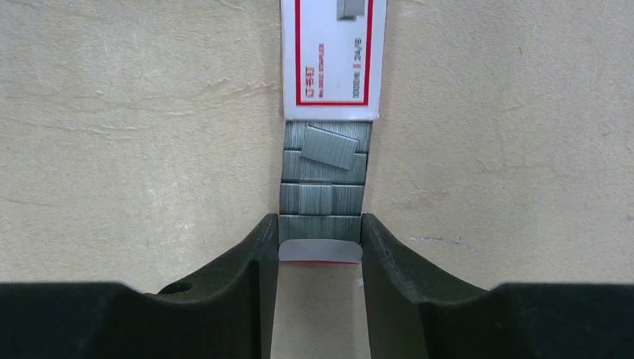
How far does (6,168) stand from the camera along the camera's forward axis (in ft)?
0.464

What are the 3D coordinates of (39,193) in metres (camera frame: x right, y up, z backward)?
(-0.114, -0.006, -0.144)

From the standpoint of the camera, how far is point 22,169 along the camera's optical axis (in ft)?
0.465

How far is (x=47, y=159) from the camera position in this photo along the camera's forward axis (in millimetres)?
142

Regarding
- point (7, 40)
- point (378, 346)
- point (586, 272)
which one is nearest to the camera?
point (378, 346)

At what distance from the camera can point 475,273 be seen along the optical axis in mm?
167

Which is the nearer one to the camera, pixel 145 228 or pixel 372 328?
pixel 372 328

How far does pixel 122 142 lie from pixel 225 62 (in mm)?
53

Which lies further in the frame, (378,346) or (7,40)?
(7,40)

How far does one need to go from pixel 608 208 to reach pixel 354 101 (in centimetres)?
14.3

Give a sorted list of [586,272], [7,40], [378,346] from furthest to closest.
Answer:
[586,272]
[7,40]
[378,346]

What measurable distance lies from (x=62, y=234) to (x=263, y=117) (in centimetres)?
9.8

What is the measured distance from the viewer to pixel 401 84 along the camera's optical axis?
14.9 centimetres

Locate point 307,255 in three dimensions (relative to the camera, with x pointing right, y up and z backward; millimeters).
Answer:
(-4, -31, -140)

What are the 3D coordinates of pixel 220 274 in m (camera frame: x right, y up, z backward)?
(-0.023, -0.022, -0.082)

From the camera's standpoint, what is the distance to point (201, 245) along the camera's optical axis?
0.153 metres

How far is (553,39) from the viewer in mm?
152

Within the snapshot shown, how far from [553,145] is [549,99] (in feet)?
0.070

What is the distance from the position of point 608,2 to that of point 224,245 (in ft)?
0.657

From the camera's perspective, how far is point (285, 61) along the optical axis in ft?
0.410

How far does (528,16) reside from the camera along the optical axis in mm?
149

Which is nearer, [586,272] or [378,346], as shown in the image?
[378,346]

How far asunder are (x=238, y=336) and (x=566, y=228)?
0.170 meters
